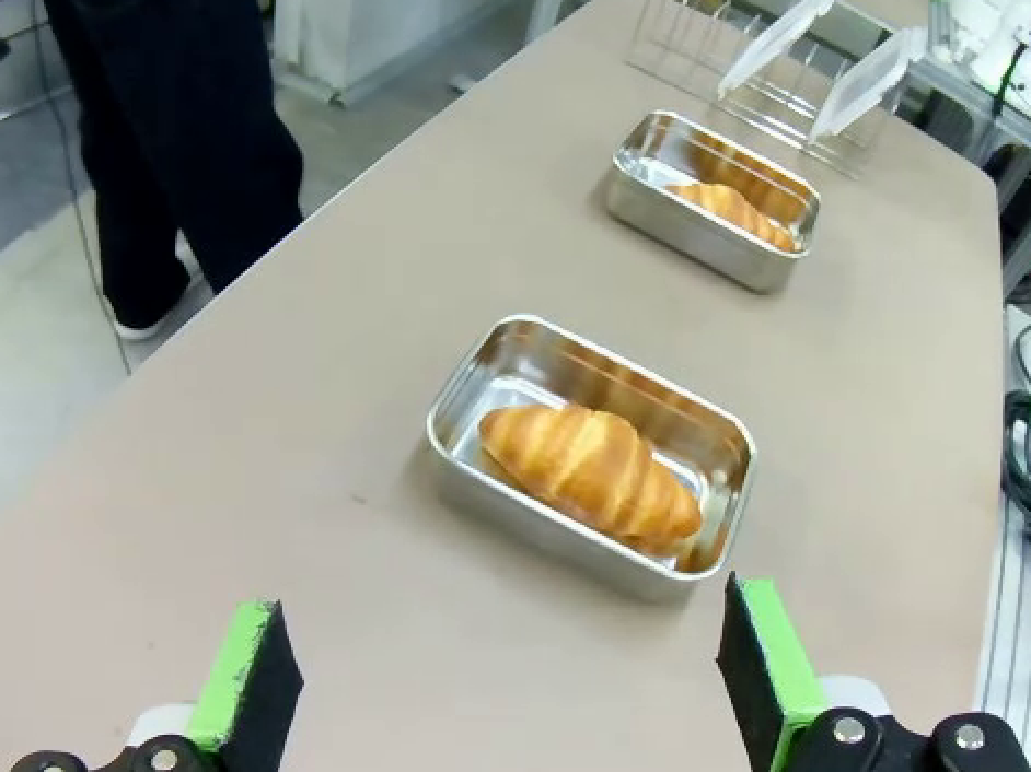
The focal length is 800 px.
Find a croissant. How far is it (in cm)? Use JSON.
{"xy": [574, 458], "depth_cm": 45.7}
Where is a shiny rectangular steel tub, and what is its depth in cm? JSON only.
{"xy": [526, 364], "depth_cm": 50.8}
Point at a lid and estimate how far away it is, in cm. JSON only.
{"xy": [896, 57], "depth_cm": 71.8}
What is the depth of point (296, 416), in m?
0.484
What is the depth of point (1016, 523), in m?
0.736
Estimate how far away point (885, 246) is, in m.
0.744
